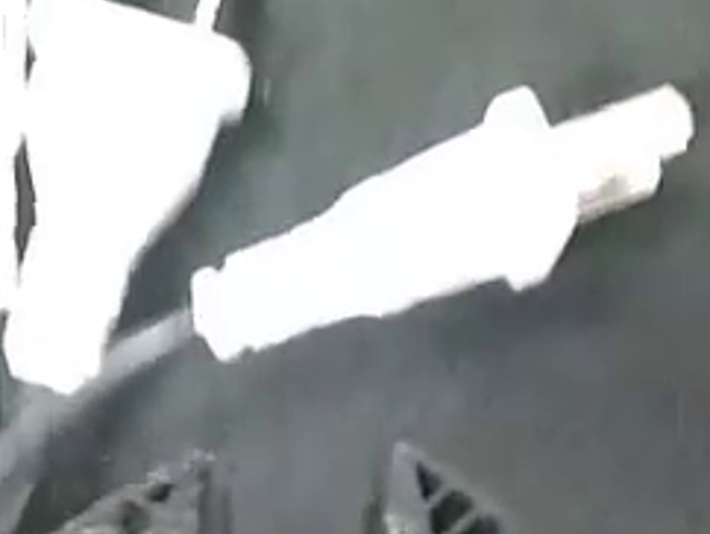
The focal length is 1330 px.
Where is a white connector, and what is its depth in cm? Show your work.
Location: (488, 203)
Edge pixels: (408, 159), (481, 283)
Size in pixels = sqrt((481 - 408)^2 + (283 - 159)^2) = 144 px
Real size: about 1.6 cm
Distance = focal length * real size / size in pixels = 1330 * 1.6 / 144 = 14.8 cm
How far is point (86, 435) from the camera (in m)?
0.162
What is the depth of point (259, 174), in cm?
15.6
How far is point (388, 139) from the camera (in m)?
0.155
